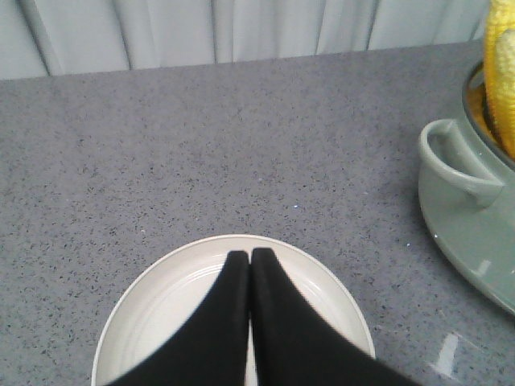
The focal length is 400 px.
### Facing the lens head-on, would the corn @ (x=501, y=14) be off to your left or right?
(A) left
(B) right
A

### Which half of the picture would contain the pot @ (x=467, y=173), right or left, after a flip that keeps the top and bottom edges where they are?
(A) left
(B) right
A

